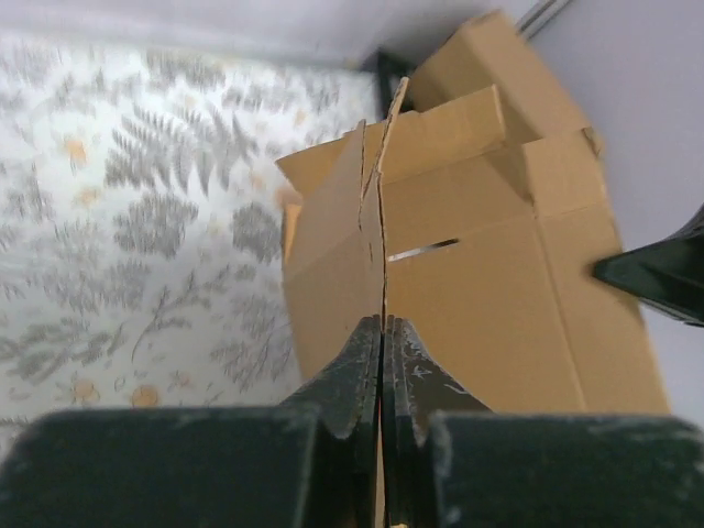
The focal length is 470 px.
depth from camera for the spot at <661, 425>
1.2 inches
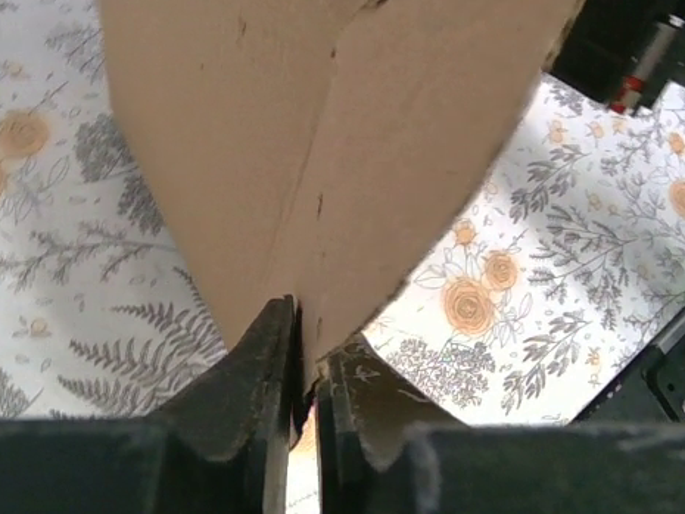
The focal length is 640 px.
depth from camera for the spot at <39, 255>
13.8 inches
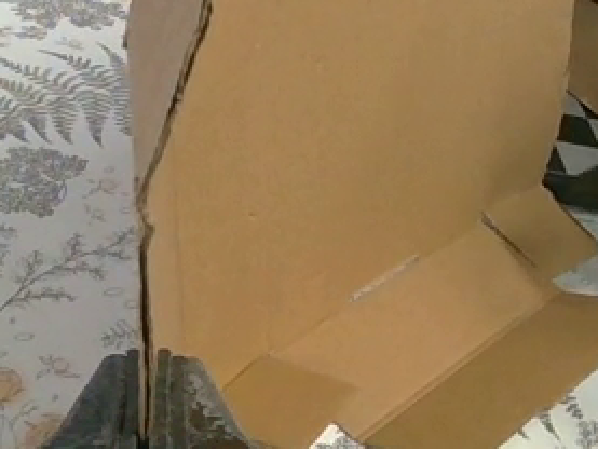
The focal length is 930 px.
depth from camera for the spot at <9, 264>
18.0 inches
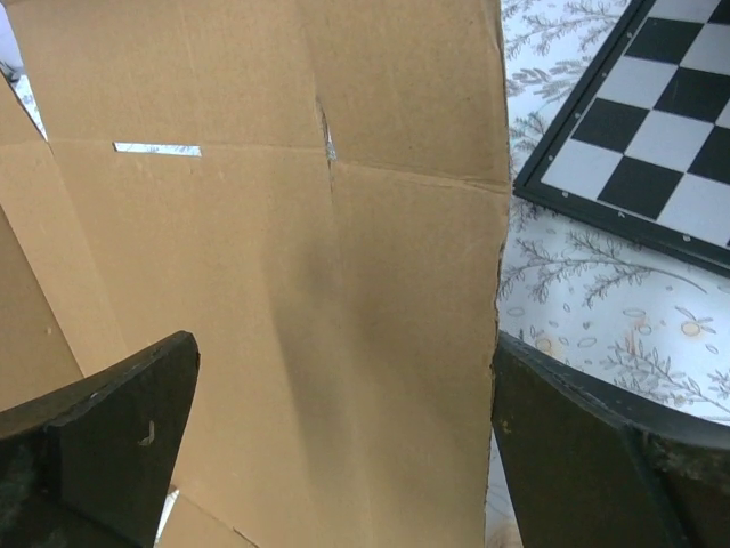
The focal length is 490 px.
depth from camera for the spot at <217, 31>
5.4 inches
